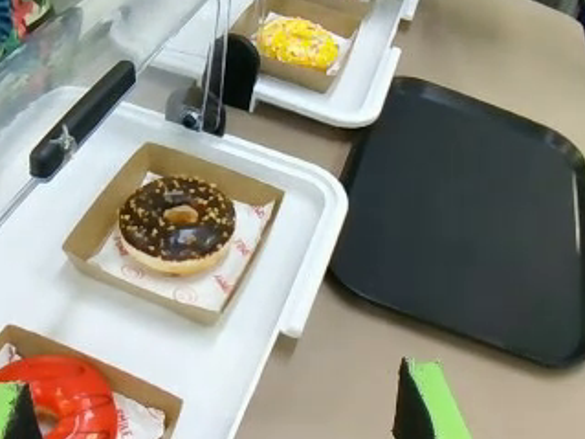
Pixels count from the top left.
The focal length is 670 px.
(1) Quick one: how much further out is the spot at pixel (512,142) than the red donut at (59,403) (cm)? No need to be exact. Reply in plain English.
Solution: The spot at pixel (512,142) sits deeper in the scene than the red donut at (59,403), by 36 cm.
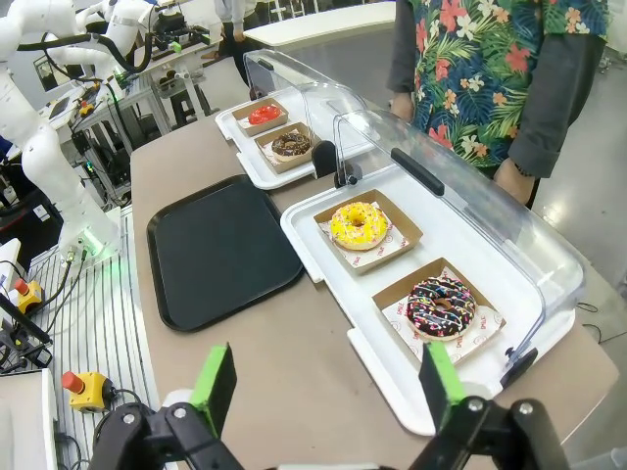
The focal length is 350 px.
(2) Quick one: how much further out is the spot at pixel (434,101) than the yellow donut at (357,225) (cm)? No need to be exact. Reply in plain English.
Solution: The spot at pixel (434,101) sits deeper in the scene than the yellow donut at (357,225), by 10 cm.
